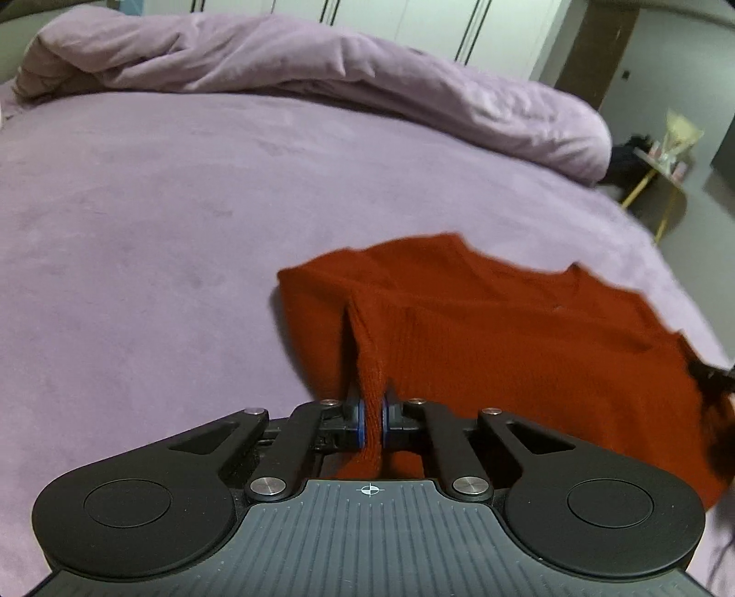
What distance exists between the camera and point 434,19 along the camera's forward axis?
1.410 meters

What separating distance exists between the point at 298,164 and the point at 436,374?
0.304 metres

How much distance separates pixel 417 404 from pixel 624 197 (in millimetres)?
2454

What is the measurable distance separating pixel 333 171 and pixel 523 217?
0.883ft

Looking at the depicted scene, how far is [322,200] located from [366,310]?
7.04 inches

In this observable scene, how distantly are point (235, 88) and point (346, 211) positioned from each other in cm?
49.7

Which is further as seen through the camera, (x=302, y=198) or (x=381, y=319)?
(x=302, y=198)

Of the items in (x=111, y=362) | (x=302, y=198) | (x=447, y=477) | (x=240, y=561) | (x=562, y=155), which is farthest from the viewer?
(x=562, y=155)

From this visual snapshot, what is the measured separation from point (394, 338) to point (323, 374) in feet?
0.142

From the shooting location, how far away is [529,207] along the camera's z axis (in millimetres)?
478

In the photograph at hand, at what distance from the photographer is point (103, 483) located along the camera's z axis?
1.96 inches

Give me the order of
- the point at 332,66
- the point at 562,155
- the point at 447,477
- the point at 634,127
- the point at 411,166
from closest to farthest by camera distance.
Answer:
the point at 447,477 → the point at 411,166 → the point at 332,66 → the point at 562,155 → the point at 634,127

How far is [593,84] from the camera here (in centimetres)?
225.5

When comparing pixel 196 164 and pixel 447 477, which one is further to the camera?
pixel 196 164

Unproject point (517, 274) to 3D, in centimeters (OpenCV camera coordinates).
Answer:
(14.4, -3.0, 31.0)

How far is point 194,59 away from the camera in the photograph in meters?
0.504

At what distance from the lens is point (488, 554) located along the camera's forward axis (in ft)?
0.139

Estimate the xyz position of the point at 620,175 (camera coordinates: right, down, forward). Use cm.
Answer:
(168.9, -86.8, 172.6)

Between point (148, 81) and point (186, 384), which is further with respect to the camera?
point (148, 81)

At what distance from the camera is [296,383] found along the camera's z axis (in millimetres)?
184

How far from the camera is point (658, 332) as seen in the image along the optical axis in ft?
0.970

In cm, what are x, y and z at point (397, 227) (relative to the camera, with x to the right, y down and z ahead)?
(2.8, -7.5, 32.6)

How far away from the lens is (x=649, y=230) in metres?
1.665
